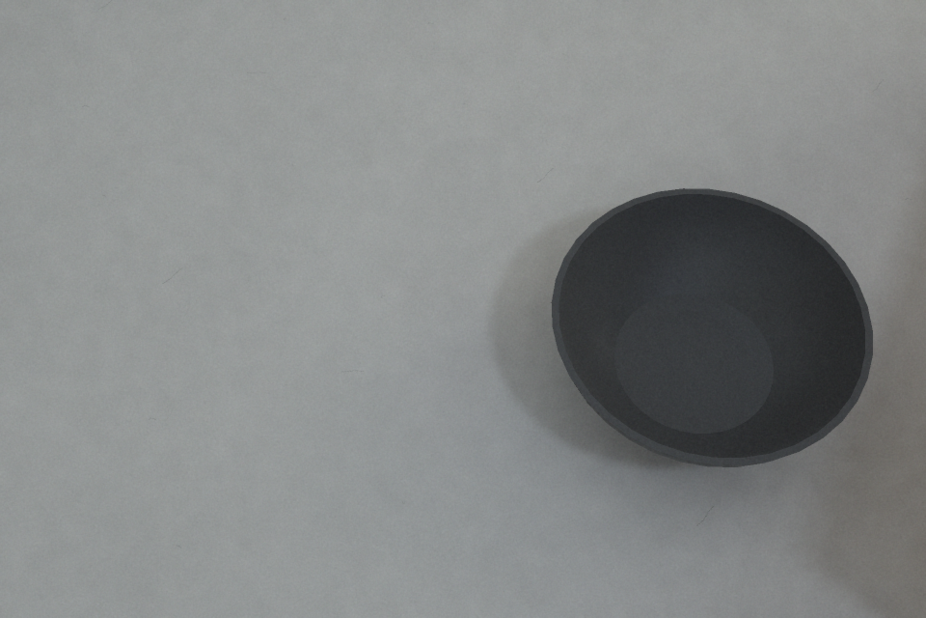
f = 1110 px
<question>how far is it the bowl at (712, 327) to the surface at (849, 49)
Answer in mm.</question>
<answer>Best guess: 194mm.</answer>
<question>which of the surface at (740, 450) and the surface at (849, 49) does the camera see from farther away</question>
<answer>Probably the surface at (849, 49).</answer>
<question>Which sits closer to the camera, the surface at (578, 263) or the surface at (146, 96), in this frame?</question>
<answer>Going with the surface at (578, 263).</answer>
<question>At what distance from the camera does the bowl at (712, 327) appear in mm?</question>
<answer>About 489mm.</answer>
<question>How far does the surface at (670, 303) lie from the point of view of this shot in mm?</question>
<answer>It's roughly 495mm from the lens.</answer>
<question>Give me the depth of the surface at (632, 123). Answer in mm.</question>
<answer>The depth is 554mm.</answer>
